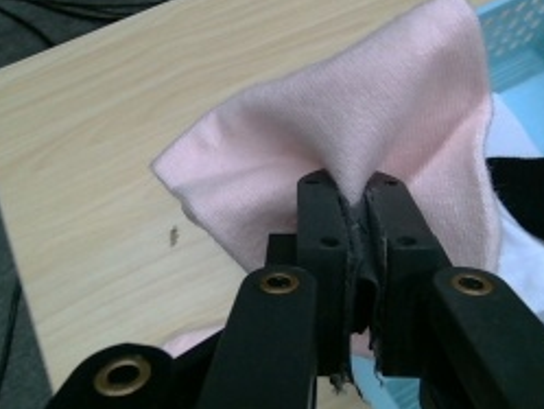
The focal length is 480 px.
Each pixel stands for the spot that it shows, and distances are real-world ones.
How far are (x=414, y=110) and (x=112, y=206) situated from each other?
30.5 centimetres

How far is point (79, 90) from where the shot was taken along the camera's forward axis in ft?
1.363

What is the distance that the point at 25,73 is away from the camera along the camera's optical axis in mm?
428

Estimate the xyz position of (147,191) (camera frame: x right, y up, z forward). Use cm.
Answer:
(-9.5, 1.1, 37.4)

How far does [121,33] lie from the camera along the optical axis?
43.6 centimetres

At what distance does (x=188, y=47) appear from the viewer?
423mm

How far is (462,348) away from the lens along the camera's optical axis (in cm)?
6.1

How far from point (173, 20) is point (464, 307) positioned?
0.429 m

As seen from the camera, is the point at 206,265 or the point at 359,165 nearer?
the point at 359,165

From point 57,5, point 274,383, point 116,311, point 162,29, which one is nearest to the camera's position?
point 274,383

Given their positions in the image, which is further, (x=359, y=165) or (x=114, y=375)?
(x=359, y=165)

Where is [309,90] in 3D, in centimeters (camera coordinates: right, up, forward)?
(0.9, 2.6, 10.9)

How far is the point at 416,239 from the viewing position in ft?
0.268

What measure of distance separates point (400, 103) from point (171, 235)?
0.912 ft

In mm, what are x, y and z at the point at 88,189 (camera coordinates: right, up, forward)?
(-142, 12, 380)

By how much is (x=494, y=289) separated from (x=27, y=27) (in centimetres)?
151.9

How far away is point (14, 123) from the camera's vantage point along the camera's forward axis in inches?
16.12

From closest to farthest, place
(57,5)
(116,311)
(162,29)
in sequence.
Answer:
(116,311)
(162,29)
(57,5)

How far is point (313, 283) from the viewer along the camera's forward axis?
72mm

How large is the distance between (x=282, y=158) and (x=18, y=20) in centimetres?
147.0

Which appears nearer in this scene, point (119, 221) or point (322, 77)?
point (322, 77)

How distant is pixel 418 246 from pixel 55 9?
1498mm

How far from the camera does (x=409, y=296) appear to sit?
0.080 metres
